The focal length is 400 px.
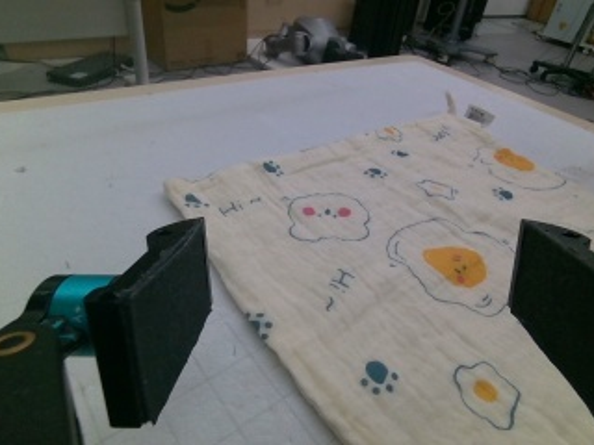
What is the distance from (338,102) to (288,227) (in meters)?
0.217

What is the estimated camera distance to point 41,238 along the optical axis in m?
0.214

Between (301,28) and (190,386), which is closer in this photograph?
(190,386)

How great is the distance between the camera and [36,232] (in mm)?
217

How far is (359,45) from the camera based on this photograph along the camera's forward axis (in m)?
3.027

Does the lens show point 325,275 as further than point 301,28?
No

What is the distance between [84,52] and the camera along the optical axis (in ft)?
7.153

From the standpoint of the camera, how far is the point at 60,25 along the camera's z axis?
1.574 metres

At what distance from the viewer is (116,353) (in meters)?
0.066

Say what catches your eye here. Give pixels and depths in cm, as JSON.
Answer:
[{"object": "cloth", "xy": [411, 251], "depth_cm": 23.4}]

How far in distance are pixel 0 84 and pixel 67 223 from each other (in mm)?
2149

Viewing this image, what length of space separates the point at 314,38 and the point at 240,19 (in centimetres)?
43.8

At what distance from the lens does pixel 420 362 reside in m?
0.174

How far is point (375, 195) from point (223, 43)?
2.325 metres

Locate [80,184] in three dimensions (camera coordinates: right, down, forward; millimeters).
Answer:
(-133, -24, 255)

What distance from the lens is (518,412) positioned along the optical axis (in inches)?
6.24

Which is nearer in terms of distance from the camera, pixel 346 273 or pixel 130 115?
pixel 346 273

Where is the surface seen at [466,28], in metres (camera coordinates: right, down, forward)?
(1.524, -1.741, 3.493)
